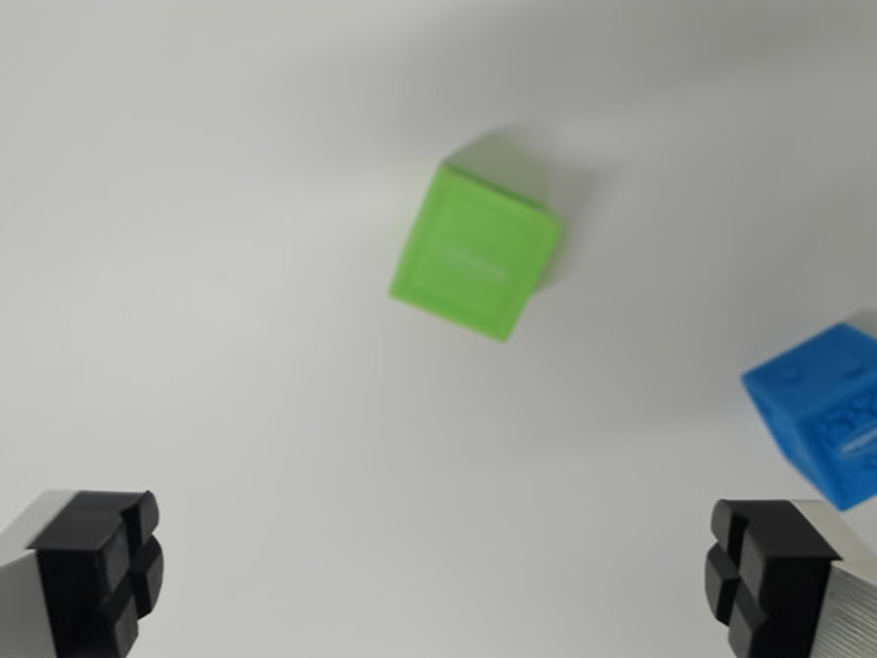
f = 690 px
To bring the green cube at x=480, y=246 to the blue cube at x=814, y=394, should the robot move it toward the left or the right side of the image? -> right
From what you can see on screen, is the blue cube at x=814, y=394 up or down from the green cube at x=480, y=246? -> down
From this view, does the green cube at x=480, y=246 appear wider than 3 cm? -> Yes.
